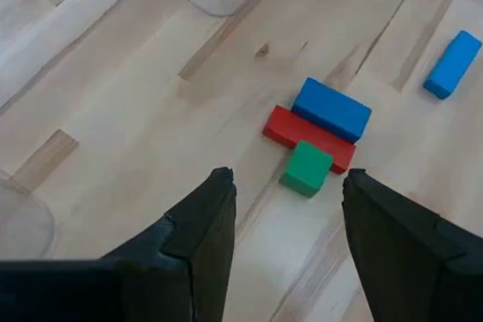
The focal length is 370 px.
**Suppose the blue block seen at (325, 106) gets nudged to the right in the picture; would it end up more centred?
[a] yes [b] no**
[b]

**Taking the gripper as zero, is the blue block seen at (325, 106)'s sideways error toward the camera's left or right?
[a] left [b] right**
[b]

